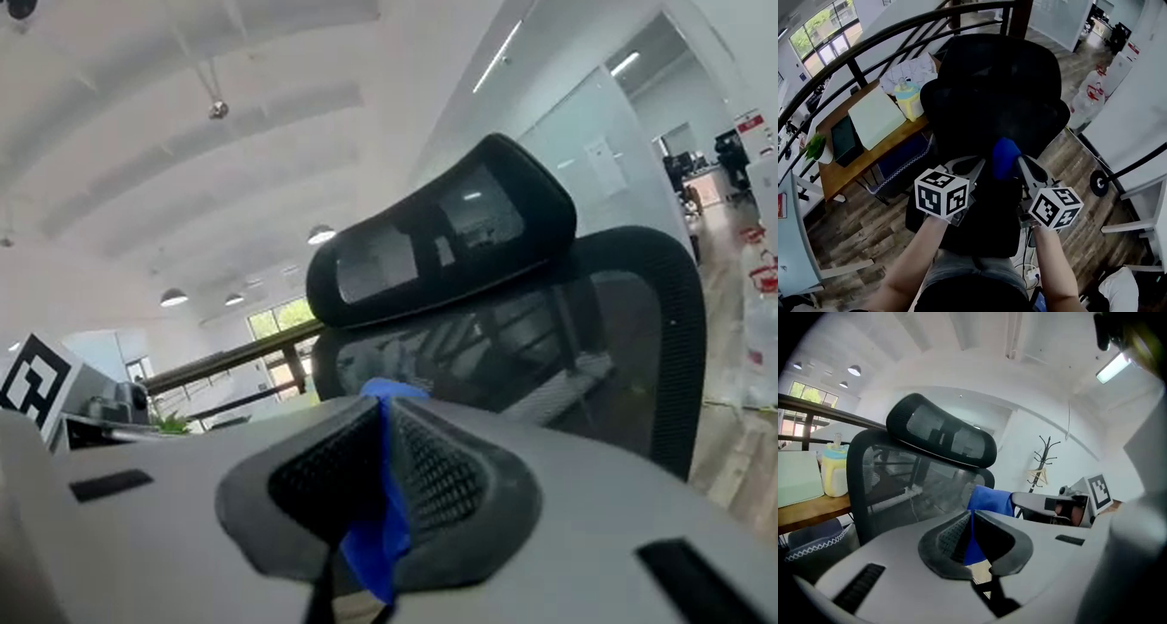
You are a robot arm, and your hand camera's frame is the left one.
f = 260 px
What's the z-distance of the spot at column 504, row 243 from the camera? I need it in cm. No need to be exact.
24 cm
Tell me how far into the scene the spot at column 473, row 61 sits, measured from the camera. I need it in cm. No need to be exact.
116 cm
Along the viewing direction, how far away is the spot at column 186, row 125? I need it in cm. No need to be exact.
216 cm
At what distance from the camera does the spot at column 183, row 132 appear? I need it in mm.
2236 mm
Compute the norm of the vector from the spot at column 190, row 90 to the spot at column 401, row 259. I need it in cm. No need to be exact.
338 cm
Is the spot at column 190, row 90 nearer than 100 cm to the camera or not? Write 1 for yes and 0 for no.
0
